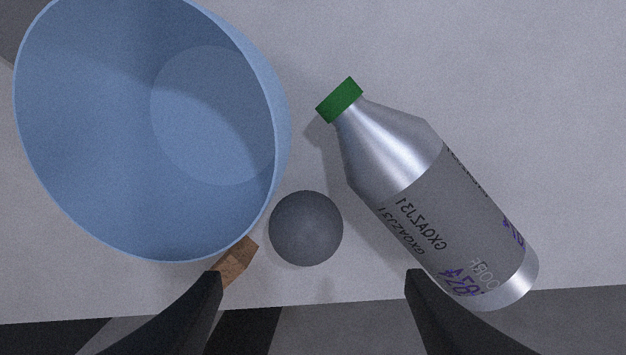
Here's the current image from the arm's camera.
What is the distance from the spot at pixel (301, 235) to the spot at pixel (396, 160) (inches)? 3.1 inches
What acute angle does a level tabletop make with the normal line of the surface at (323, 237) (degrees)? 53 degrees
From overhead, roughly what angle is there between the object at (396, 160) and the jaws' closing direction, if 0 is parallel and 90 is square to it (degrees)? 47 degrees
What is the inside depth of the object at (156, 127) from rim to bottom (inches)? 3.4 inches
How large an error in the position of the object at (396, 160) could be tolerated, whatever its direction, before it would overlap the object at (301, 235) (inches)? 0.8 inches
